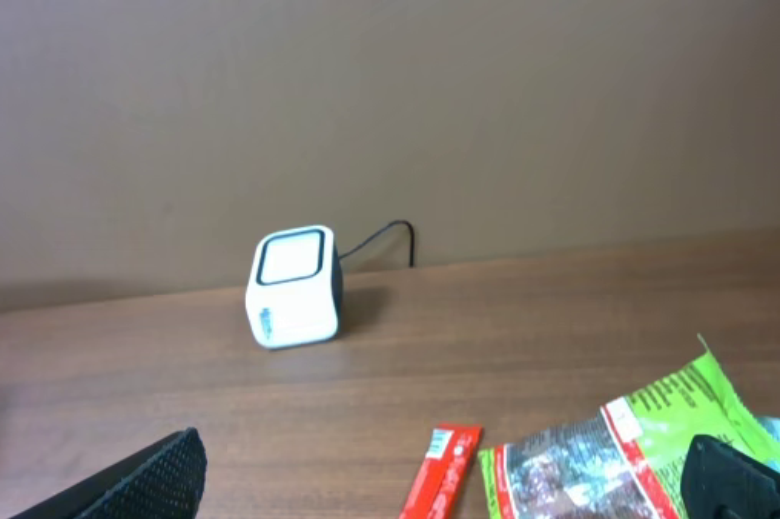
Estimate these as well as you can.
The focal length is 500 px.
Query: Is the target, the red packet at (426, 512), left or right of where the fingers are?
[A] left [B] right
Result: A
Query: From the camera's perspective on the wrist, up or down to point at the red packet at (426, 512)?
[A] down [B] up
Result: A
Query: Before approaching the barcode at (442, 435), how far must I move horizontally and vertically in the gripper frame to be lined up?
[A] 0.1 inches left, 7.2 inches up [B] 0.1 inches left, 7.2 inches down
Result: B
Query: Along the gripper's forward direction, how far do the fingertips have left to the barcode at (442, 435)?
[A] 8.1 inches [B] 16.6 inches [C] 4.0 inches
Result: A
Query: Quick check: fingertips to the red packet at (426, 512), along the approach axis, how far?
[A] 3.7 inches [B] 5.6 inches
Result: B
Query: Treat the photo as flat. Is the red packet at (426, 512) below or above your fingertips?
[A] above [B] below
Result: B
